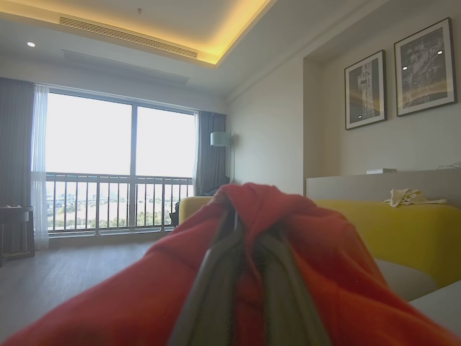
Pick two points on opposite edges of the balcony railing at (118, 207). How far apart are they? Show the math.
Physical size: about 75.4 cm
Opposite edges: (118, 230), (120, 175)
Size in the image = sqrt((120 - 118)^2 + (230 - 175)^2) = 55 px
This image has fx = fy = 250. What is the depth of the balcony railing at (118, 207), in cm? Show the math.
Depth = focal length * physical size / size in the image = 250 * 75.4 / 55 = 342.7 cm
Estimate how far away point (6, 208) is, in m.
2.297
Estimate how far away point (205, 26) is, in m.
2.654
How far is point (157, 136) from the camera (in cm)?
375.5
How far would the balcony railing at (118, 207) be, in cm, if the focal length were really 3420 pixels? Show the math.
Depth = focal length * physical size / size in the image = 3420 * 75.4 / 55 = 4688.5 cm
